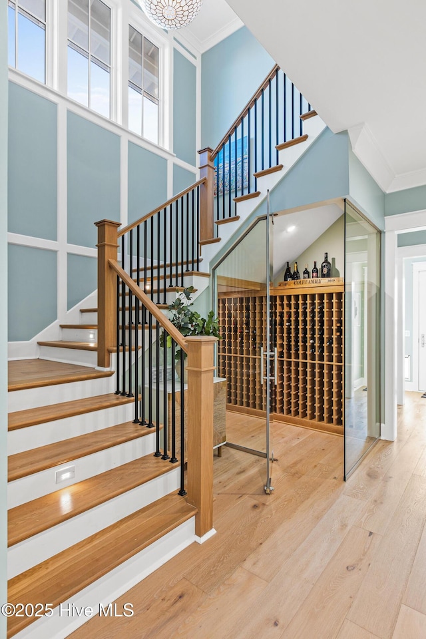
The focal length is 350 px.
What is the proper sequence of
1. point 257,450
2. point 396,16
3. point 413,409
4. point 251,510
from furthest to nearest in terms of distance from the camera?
1. point 413,409
2. point 257,450
3. point 251,510
4. point 396,16

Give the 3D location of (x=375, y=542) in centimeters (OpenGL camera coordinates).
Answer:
(94, -128, -199)

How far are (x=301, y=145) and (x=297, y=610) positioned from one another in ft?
10.1

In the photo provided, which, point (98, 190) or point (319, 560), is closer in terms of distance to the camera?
point (319, 560)

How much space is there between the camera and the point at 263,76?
5.04 metres

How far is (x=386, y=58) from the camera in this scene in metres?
1.92

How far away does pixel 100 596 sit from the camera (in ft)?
4.90

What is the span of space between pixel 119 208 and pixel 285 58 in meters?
2.88

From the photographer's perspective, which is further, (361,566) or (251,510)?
(251,510)

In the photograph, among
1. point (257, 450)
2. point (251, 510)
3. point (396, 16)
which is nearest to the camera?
point (396, 16)

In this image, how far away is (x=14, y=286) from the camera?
3.39 meters

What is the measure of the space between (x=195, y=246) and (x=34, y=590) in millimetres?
3849

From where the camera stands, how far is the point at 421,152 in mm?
2998

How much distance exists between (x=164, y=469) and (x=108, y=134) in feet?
12.9

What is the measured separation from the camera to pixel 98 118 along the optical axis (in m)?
4.07

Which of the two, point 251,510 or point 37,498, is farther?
point 251,510

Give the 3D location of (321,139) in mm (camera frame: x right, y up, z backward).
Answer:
(866, 1432, -2752)

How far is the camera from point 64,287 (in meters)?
3.78

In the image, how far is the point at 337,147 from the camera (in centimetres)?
266

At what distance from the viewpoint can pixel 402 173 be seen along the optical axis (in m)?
3.41

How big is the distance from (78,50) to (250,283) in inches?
139

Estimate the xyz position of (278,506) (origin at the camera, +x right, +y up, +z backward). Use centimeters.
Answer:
(44, -126, -233)

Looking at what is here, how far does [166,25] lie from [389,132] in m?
2.22
